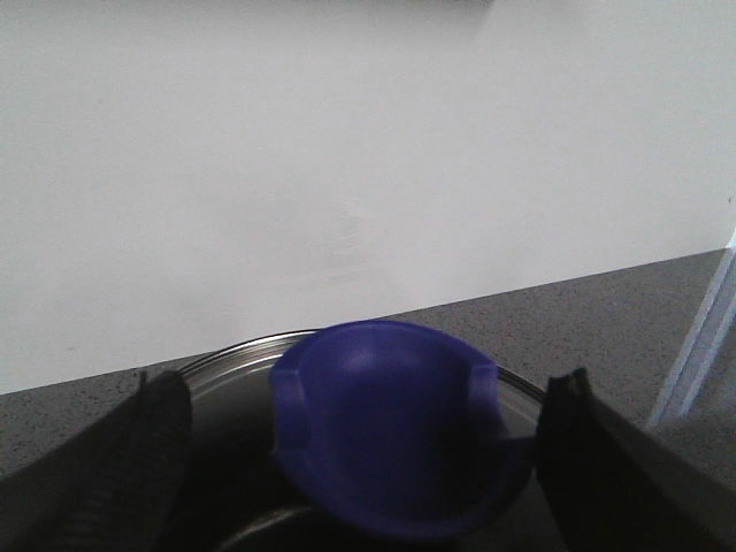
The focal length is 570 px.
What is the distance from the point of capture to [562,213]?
0.521 m

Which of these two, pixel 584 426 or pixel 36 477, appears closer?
pixel 36 477

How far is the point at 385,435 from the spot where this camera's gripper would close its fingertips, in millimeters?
19

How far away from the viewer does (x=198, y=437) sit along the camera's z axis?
184 millimetres

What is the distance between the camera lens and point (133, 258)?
36.1 centimetres

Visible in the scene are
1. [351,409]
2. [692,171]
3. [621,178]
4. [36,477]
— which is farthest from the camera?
[692,171]

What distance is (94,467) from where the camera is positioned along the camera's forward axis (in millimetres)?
76

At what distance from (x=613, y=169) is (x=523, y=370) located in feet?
0.712

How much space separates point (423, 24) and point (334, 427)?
0.316 meters

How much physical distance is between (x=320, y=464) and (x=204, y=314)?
1.007 ft

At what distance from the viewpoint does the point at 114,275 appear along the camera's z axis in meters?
0.361

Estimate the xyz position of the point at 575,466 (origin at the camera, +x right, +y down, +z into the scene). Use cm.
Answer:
(3.5, 3.6, 9.5)

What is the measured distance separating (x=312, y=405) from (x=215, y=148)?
25.8cm

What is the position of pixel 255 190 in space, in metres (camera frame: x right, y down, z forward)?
(-0.075, -0.042, 0.375)

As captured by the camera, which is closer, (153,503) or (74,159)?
(153,503)

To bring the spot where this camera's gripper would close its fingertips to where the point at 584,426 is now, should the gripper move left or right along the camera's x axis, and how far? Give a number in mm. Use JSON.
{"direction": "right", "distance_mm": 36}

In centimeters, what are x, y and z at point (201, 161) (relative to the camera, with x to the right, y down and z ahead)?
(-10.3, -5.6, 35.0)

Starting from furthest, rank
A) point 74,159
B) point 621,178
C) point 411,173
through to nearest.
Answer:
point 621,178 → point 411,173 → point 74,159

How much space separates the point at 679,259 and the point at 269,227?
0.465m

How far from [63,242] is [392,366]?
0.270 metres

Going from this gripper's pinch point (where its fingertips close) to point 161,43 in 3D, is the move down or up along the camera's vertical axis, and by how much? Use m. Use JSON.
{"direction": "up", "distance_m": 0.148}

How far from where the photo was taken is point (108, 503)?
77 millimetres

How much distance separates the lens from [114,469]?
3.10 inches

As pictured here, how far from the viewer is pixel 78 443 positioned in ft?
0.269

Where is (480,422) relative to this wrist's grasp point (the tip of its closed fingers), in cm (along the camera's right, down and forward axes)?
(2.6, 0.5, 1.2)

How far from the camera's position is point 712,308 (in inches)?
21.14

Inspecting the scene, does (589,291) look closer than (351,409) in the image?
No
